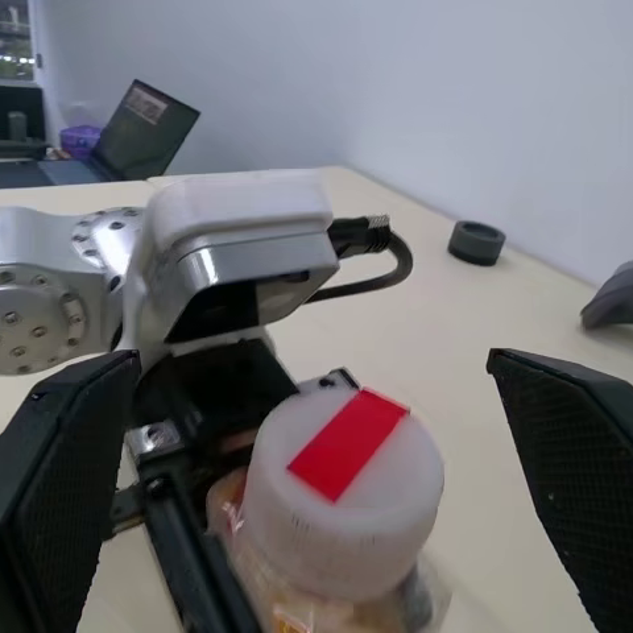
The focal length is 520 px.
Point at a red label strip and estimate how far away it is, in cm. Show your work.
Pixel: (343, 447)
Opposite edges: (327, 423), (370, 458)
Size in the image = sqrt((370 - 327)**2 + (458 - 423)**2) = 55 px
Actual size ~ 1.2 cm
Depth = focal length * actual size / size in the image = 520 * 1.2 / 55 = 11.3 cm
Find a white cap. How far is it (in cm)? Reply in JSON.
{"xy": [350, 547], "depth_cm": 9.8}
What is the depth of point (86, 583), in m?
0.074
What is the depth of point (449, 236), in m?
0.705
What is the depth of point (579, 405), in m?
0.076
